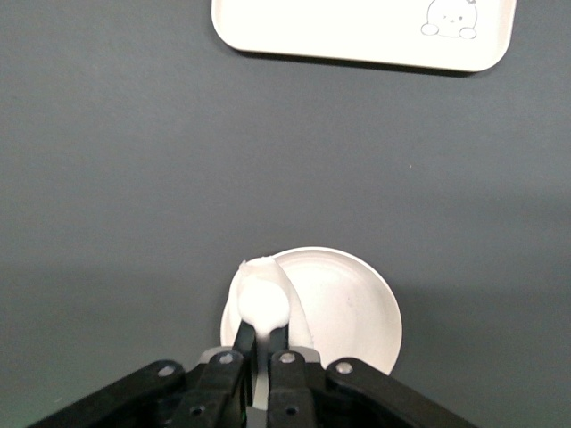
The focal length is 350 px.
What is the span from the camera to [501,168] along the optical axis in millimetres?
378

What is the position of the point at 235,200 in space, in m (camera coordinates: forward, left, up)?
(0.381, 0.058, 0.019)

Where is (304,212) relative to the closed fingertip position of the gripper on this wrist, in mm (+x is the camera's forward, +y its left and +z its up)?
(219, -28, 68)

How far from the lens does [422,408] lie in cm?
9.1

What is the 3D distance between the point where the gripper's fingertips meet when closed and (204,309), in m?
0.252

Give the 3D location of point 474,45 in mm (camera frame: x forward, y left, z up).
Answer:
(358, -194, 180)

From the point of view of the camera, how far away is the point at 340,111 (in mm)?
369

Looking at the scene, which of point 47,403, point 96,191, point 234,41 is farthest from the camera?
point 47,403

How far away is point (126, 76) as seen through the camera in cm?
36.2

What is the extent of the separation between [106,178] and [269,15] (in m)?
0.245

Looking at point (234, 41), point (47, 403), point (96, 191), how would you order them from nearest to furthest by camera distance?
point (234, 41) → point (96, 191) → point (47, 403)

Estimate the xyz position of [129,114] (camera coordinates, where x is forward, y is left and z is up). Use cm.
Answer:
(36.7, 16.9, 11.0)

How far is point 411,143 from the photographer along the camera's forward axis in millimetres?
374

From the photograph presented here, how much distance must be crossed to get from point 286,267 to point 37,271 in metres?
0.283

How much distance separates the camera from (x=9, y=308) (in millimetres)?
395

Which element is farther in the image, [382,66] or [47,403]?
[47,403]

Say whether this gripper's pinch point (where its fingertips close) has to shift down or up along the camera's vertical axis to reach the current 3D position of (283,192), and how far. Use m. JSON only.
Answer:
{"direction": "up", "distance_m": 0.090}

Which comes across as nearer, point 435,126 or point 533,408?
point 435,126

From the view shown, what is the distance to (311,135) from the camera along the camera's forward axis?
37.2 centimetres

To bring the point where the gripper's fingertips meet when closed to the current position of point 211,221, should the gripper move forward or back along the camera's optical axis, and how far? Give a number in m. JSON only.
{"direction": "forward", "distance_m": 0.219}

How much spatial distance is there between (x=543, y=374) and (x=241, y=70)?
496 millimetres

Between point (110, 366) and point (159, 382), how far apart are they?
368 millimetres

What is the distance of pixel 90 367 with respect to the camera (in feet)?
1.331

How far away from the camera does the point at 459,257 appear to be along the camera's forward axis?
0.391m

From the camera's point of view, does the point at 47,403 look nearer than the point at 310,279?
No

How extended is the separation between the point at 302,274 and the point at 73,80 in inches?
12.55

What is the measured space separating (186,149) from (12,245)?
0.745ft
